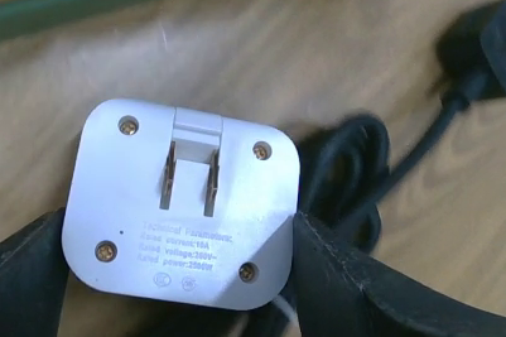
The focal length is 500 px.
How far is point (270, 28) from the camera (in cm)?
18.3
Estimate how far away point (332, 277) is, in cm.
10.0
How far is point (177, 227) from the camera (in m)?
0.13
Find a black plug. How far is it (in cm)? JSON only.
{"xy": [490, 52], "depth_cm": 18.6}
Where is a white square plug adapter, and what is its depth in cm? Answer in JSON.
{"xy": [184, 197], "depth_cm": 13.6}
